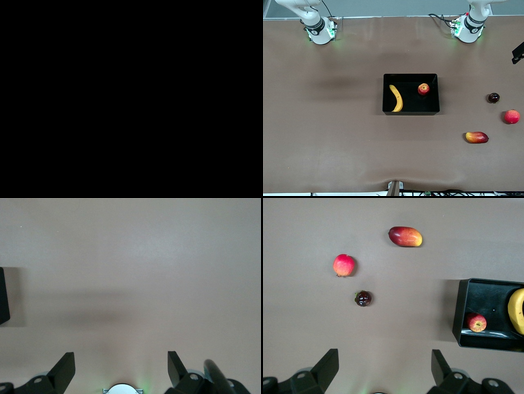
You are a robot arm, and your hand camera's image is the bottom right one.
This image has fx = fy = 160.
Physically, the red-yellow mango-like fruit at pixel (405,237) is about 11.7 centimeters in length.
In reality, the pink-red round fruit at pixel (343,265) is 7.7 centimeters wide.
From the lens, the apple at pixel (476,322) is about 57.1 centimeters away.
